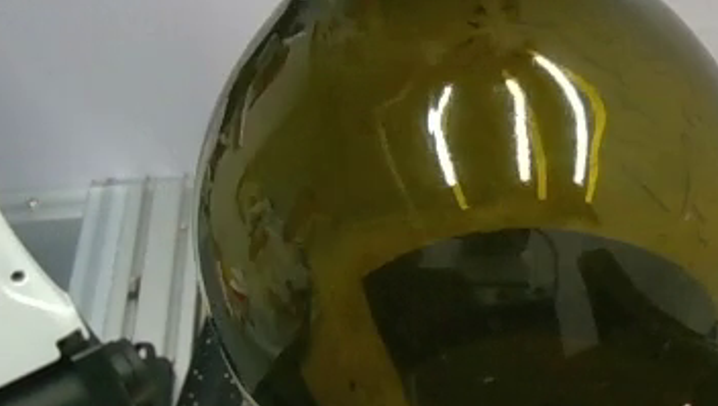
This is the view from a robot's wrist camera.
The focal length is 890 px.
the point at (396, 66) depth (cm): 9
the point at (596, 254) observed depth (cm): 9
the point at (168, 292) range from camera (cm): 68
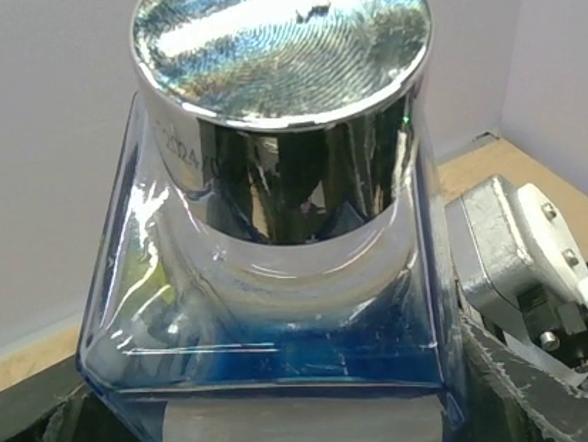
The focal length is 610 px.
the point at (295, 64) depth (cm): 6
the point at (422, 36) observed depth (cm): 6
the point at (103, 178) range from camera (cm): 76
